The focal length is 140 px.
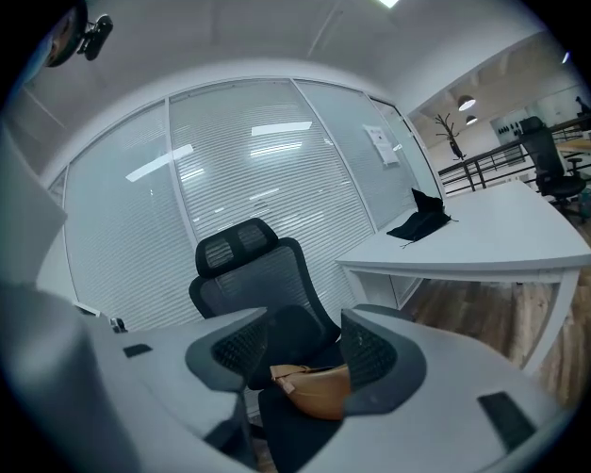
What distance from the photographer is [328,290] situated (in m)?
0.823

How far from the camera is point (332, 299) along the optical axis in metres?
0.822

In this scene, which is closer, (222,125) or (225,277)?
(225,277)

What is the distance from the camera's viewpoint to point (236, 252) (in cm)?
60.3

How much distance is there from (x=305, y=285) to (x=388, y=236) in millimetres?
571

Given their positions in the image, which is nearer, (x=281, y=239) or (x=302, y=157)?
(x=281, y=239)

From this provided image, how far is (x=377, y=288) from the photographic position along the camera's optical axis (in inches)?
37.95

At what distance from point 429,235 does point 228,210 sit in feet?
3.242

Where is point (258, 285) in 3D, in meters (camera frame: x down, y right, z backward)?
(0.215, -0.163, -0.604)

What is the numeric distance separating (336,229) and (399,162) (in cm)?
126.4

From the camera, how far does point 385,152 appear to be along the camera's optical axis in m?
1.204

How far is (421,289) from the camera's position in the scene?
3.578 feet

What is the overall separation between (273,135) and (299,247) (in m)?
0.787

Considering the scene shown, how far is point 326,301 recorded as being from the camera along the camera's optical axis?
80.6cm

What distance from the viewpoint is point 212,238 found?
59.0cm

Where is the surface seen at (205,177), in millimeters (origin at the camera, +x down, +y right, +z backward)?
(-332, -506, -700)

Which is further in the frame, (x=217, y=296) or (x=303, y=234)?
(x=303, y=234)

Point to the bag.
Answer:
(317, 389)
